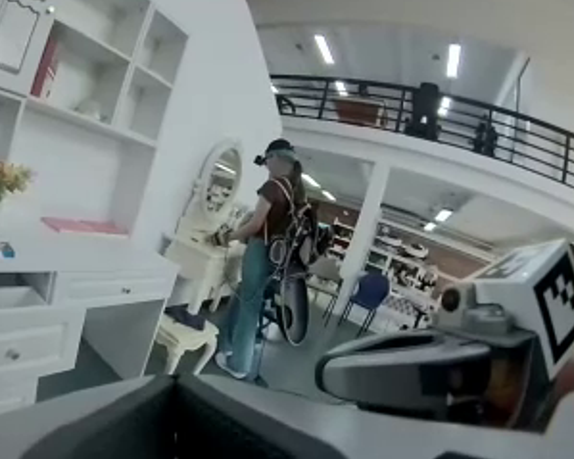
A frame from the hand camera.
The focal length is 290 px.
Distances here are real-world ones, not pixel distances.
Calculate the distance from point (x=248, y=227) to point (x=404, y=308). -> About 3.391 m, straight-line.
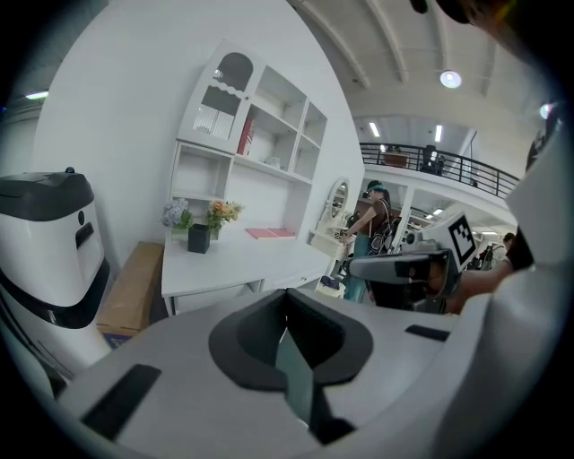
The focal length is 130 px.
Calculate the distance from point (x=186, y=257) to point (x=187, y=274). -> About 0.126 m, straight-line.
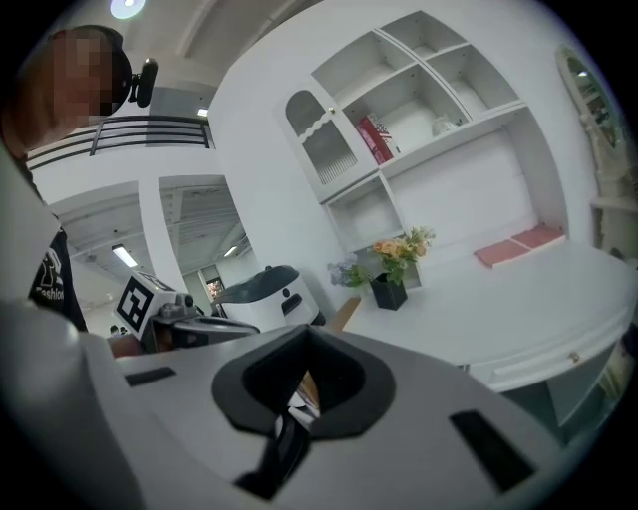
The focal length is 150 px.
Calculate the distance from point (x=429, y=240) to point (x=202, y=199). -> About 2.840 m, straight-line.
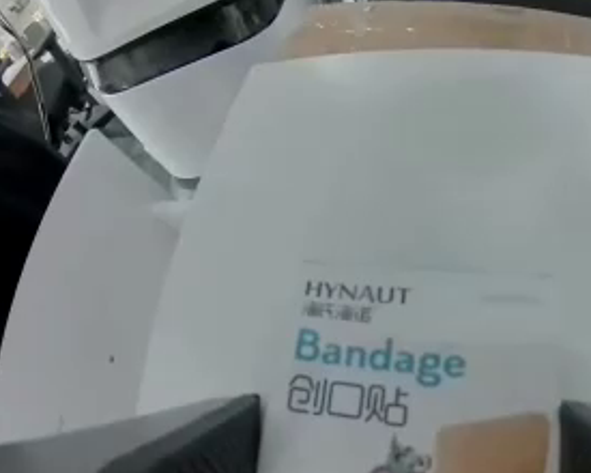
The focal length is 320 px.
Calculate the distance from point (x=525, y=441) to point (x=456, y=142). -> About 0.126 m, straight-line.
